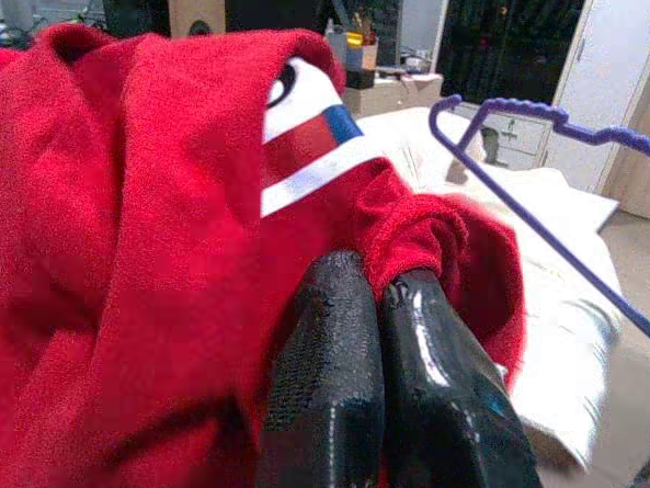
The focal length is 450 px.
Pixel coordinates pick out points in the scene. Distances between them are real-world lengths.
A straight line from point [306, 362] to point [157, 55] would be 100 millimeters long.
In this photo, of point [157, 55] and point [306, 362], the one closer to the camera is point [306, 362].
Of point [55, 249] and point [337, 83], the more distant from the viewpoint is point [337, 83].
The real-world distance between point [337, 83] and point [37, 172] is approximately 87 millimeters.
